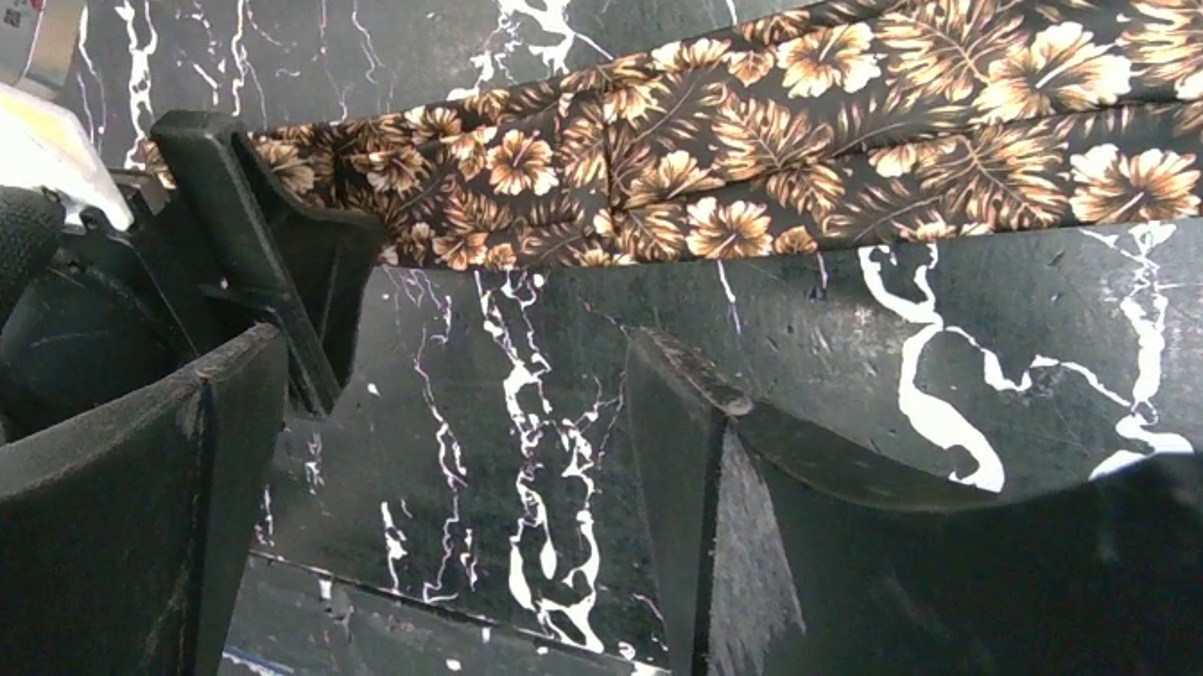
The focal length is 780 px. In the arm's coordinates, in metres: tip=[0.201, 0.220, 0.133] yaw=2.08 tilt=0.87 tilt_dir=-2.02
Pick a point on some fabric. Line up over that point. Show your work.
Fabric: pixel (1006, 94)
Going straight down, the gripper lands at: (664, 250)
Error right in the image ≈ 0.085 m
Error up in the image ≈ 0.048 m
Image right, in the arm's axes = (cos(yaw), sin(yaw)) = (cos(2.08), sin(2.08)) = (-0.487, 0.873)
Image up, in the arm's axes = (-sin(yaw), cos(yaw)) = (-0.873, -0.487)
Move = error right · image right + error up · image up = 0.085 · (-0.487, 0.873) + 0.048 · (-0.873, -0.487) = (-0.083, 0.051) m
New position = tip + move = (0.201, 0.220) + (-0.083, 0.051) = (0.118, 0.271) m
Length of the move = √((-0.083)² + 0.051²) = 0.097 m
Lined up to begin with (within 0.02 m)? 0.097 ≥ 0.02, so no
